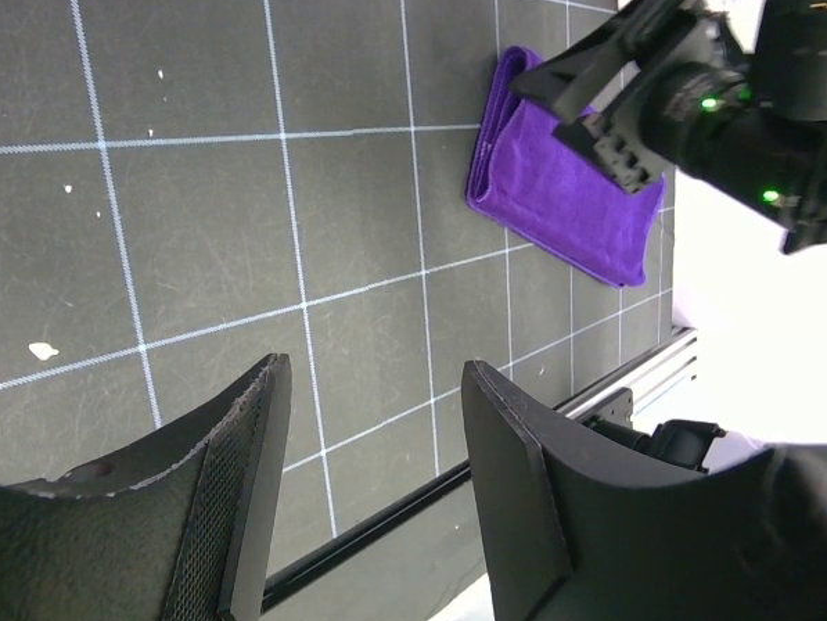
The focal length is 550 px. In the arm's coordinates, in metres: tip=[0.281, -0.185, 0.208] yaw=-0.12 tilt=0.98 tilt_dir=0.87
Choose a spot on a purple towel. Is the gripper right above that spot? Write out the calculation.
Purple towel: at (529, 183)
Going straight down, the gripper lands at: (153, 300)
Offset right in the image ≈ 0.316 m
Offset up in the image ≈ 0.082 m
Image right, in the arm's axes = (cos(yaw), sin(yaw)) = (cos(-0.12), sin(-0.12)) = (0.993, -0.120)
Image up, in the arm's axes = (-sin(yaw), cos(yaw)) = (0.120, 0.993)
Move = offset right * image right + offset up * image up = 0.316 * (0.993, -0.120) + 0.082 * (0.120, 0.993) = (0.324, 0.044) m
Goal = tip + move = (0.281, -0.185) + (0.324, 0.044) = (0.605, -0.141) m
Length of the move = sqrt(0.324^2 + 0.044^2) = 0.327 m
Lined up (within 0.02 m)? 0.327 >= 0.02, so no
